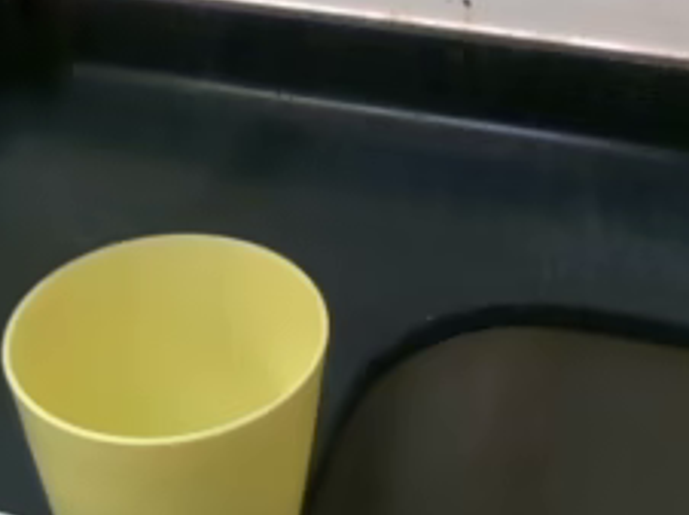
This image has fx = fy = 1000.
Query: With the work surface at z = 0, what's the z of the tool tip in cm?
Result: The drop is 16.5 cm.
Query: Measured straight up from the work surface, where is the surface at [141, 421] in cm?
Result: Its height is 3.8 cm.
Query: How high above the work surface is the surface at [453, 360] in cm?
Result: It's 0.0 cm up.
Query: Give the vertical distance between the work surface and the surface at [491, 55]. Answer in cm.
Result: It's 3.7 cm up.
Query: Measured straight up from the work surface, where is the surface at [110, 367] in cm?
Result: It's 5.7 cm up.
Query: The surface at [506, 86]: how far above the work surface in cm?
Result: Its height is 2.2 cm.
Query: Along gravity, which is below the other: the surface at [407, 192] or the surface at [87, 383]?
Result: It's the surface at [407, 192].
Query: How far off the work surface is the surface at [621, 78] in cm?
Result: Its height is 3.3 cm.
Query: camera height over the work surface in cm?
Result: The camera is at 24.2 cm.
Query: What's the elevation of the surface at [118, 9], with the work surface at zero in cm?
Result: It's 3.6 cm up.
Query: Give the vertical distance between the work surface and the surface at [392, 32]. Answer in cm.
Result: It's 4.2 cm up.
